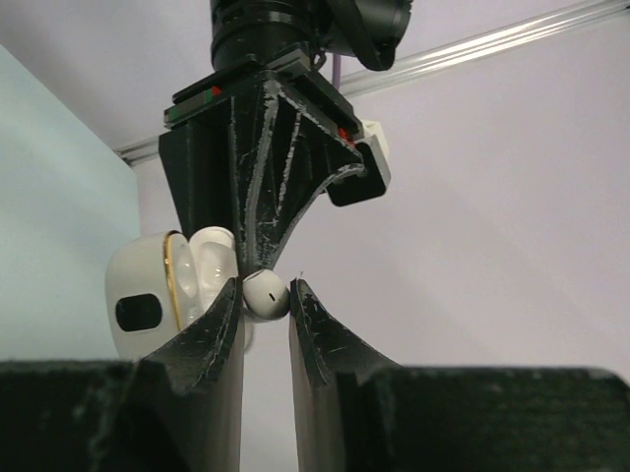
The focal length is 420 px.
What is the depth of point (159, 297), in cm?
14.3
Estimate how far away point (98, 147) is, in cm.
71.9
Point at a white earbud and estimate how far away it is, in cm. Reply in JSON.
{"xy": [266, 295], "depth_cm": 13.9}
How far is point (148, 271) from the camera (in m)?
0.145
